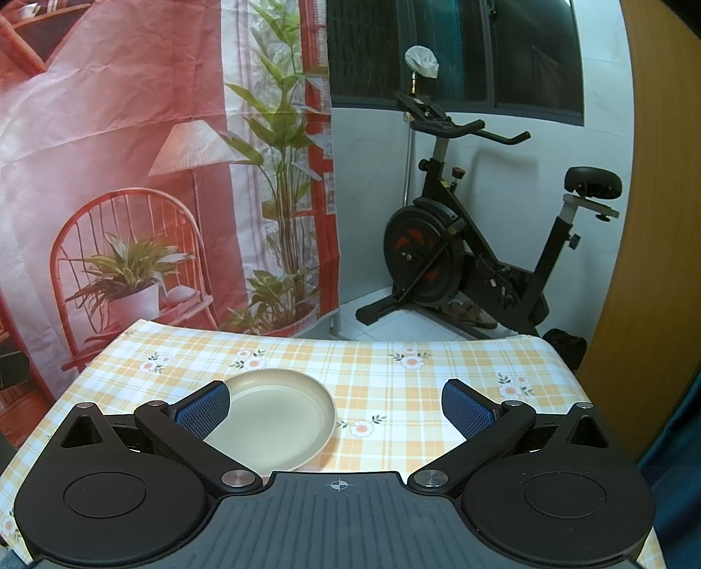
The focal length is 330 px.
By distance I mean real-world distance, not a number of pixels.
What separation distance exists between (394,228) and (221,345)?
44.28 inches

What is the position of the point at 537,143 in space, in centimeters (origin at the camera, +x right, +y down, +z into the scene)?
(82.3, -66.1, 102.5)

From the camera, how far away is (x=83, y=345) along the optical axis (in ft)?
2.029

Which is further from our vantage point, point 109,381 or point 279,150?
point 279,150

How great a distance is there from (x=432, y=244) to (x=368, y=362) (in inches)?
36.46

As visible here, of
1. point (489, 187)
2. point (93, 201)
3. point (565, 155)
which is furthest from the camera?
point (489, 187)

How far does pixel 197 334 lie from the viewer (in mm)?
644

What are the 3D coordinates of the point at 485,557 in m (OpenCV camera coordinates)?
(0.023, 0.039, 0.035)

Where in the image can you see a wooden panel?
(657,219)

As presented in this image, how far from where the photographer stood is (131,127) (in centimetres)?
54.3

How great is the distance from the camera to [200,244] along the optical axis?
795 mm

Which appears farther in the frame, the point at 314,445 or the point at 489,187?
the point at 489,187

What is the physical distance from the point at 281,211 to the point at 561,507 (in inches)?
38.81

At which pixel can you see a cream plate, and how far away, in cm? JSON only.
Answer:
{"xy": [281, 420], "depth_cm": 43.3}

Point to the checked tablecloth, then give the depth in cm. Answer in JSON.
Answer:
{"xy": [386, 385], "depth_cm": 49.4}

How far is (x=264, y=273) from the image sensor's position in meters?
0.983

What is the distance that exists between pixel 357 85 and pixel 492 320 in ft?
4.513

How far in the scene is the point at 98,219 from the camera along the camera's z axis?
22.34 inches

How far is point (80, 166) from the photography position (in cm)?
49.0

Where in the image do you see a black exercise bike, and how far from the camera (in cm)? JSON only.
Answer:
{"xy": [473, 245], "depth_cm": 119.0}

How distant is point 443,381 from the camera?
490 mm
